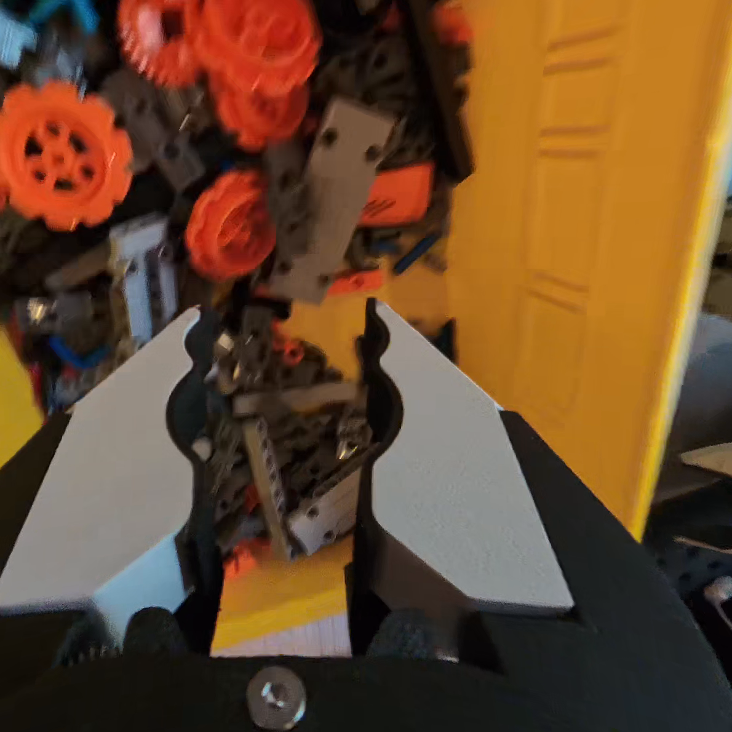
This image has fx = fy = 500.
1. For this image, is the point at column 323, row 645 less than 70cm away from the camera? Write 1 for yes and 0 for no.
1
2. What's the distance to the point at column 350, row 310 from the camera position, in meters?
0.22m
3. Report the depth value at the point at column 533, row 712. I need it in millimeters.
53mm
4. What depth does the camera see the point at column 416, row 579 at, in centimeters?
7cm
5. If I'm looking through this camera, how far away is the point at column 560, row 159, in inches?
6in
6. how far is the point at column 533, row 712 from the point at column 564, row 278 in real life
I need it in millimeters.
145mm
